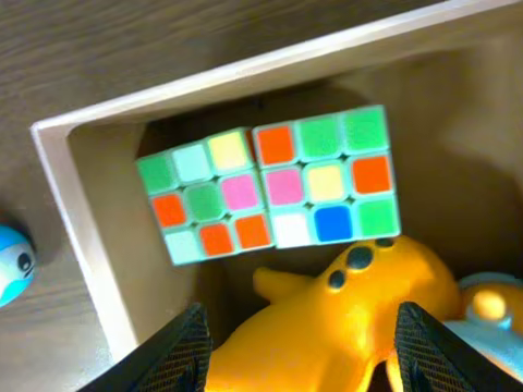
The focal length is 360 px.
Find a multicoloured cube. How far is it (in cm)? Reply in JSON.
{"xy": [313, 197], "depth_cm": 15.6}
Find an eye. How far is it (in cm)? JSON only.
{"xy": [23, 260], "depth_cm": 24.2}
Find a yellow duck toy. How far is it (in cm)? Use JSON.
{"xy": [311, 346], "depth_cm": 16.0}
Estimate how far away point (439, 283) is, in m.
0.16
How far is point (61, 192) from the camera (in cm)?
13.0
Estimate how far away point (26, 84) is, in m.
0.24
